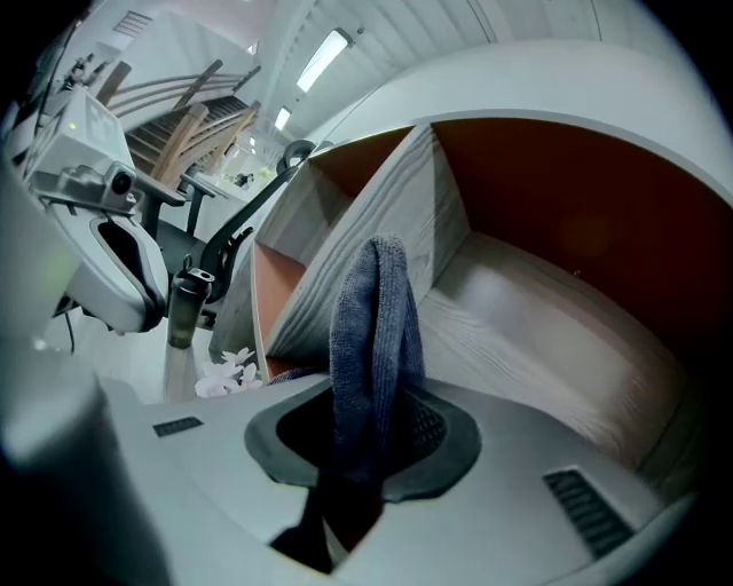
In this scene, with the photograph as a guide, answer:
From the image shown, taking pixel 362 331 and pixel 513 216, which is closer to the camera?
pixel 362 331

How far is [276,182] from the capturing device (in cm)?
49.1

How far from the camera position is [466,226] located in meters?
0.174

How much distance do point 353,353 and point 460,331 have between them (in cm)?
12.8

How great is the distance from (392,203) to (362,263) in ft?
0.160

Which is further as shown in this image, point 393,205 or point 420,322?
point 420,322

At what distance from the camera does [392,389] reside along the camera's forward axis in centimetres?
7.4

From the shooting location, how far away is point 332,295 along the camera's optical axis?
119mm

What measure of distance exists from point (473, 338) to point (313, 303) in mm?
148

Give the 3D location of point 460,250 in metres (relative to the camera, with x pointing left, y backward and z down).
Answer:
(-0.109, -0.187, -0.045)

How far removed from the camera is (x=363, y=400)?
72mm

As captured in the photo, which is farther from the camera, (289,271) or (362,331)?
(289,271)

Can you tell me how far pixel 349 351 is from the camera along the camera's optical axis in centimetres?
8.2

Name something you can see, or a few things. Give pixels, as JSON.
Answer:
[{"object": "compartment floor", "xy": [538, 333]}, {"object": "cloth", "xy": [372, 345]}]

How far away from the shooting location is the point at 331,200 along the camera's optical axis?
0.373m

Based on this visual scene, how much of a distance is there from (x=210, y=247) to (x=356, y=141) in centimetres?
63.2

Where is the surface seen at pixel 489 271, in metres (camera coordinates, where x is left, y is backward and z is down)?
(-0.127, -0.159, -0.018)

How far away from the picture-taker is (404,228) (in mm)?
125
